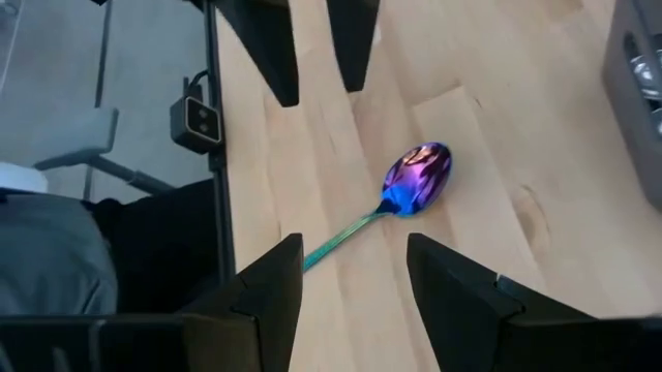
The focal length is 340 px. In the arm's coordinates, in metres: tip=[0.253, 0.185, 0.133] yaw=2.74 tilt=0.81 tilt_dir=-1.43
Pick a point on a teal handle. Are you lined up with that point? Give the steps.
Teal handle: pixel (329, 246)
Going straight down, the gripper lands at: (445, 272)
Error right in the image ≈ -0.089 m
Error up in the image ≈ 0.024 m
Image right, in the arm's axes = (cos(yaw), sin(yaw)) = (cos(2.74), sin(2.74)) = (-0.920, 0.391)
Image up, in the arm's axes = (-sin(yaw), cos(yaw)) = (-0.391, -0.920)
Move = error right × image right + error up × image up = -0.089 × (-0.920, 0.391) + 0.024 × (-0.391, -0.920) = (0.072, -0.057) m
Target = tip + move = (0.253, 0.185) + (0.072, -0.057) = (0.325, 0.128) m
Length of the move = √(0.072² + (-0.057)²) = 0.092 m
Lined up (within 0.02 m)? 0.092 ≥ 0.02, so no
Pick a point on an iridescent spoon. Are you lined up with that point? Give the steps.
Iridescent spoon: pixel (417, 176)
Going straight down, the gripper lands at: (445, 272)
Error right in the image ≈ -0.008 m
Error up in the image ≈ 0.064 m
Image right, in the arm's axes = (cos(yaw), sin(yaw)) = (cos(2.74), sin(2.74)) = (-0.920, 0.391)
Image up, in the arm's axes = (-sin(yaw), cos(yaw)) = (-0.391, -0.920)
Move = error right × image right + error up × image up = -0.008 × (-0.920, 0.391) + 0.064 × (-0.391, -0.920) = (-0.018, -0.062) m
Target = tip + move = (0.253, 0.185) + (-0.018, -0.062) = (0.235, 0.123) m
Length of the move = √((-0.018)² + (-0.062)²) = 0.065 m
Lined up (within 0.02 m)? 0.065 ≥ 0.02, so no
